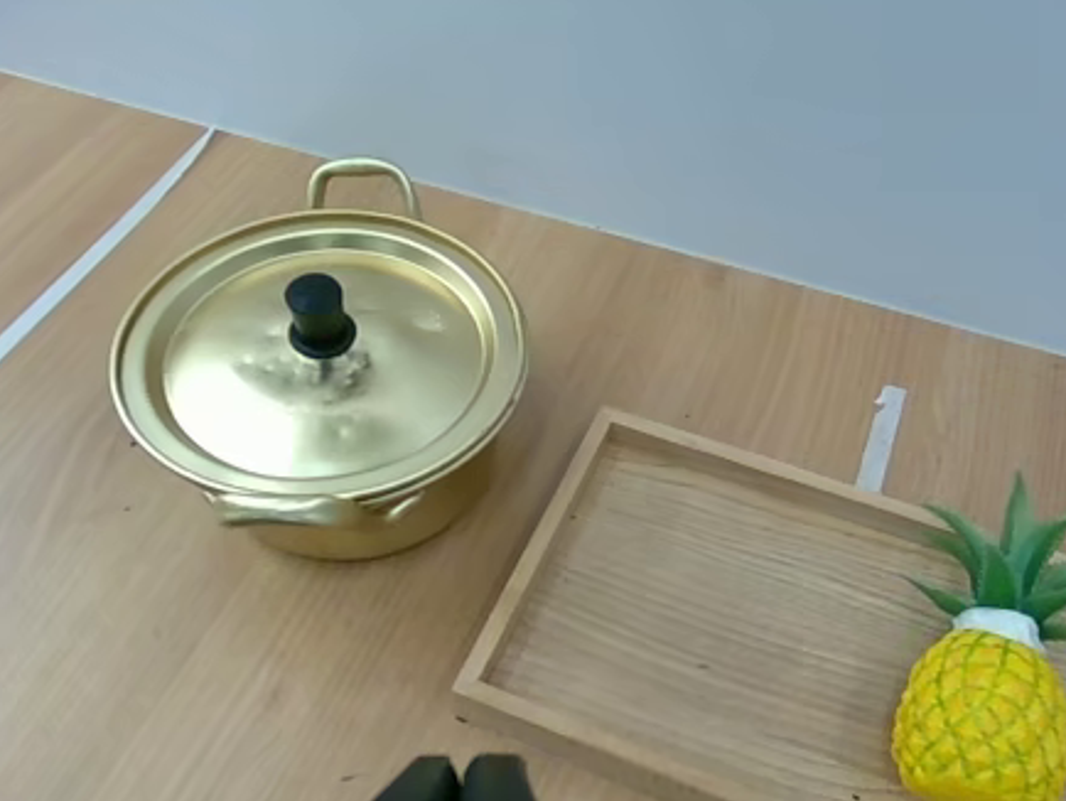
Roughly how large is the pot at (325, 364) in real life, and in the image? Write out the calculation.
Physical span ≈ 16.8 cm
Edges: (210, 242), (462, 512)
Span in pixels = √((462 − 210)² + (512 − 242)²) = 369 px
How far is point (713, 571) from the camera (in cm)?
42.1
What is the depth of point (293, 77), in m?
0.560
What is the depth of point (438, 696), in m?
0.395
